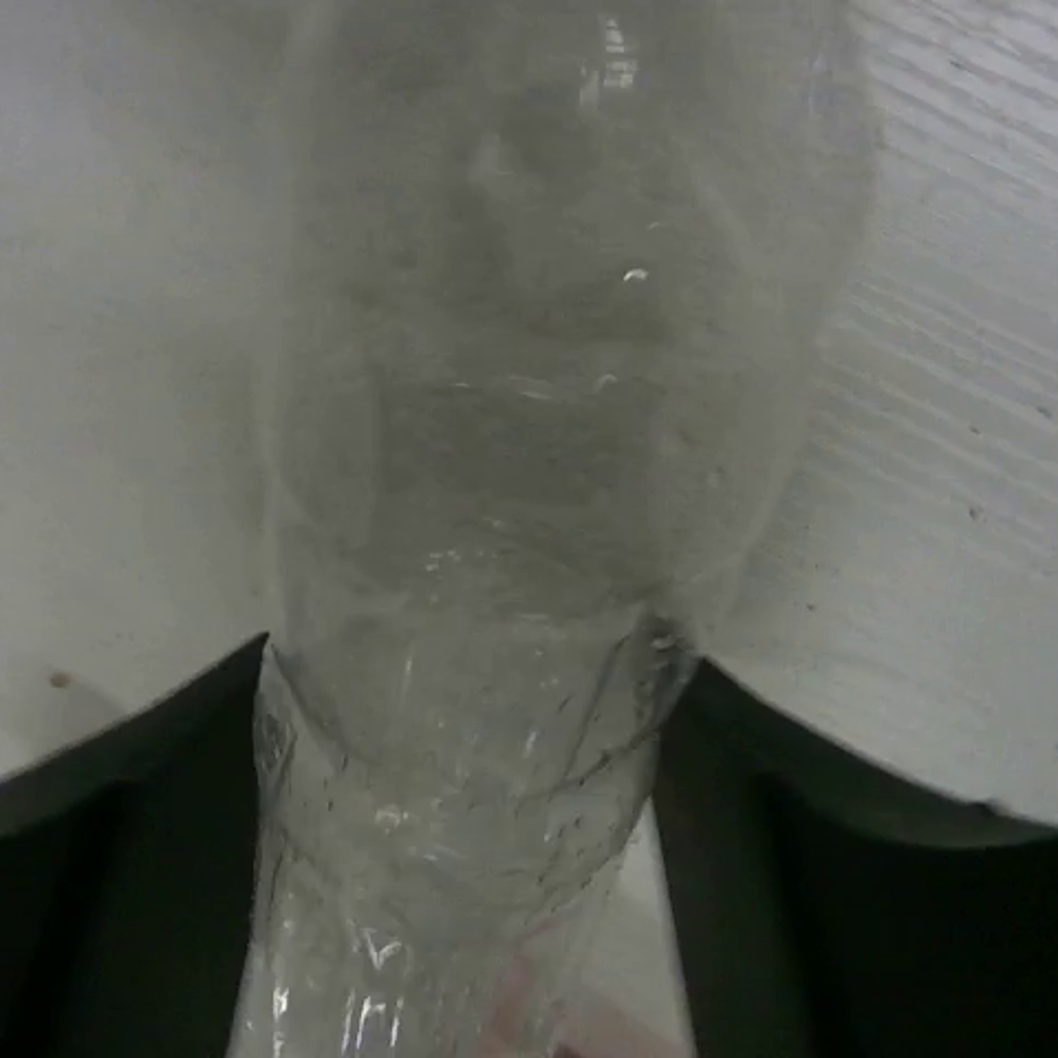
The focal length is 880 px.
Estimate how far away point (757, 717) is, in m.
0.100
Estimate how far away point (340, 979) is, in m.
0.159
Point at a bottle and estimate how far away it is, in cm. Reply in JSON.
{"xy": [571, 219], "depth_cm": 11.9}
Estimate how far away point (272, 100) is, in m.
0.130
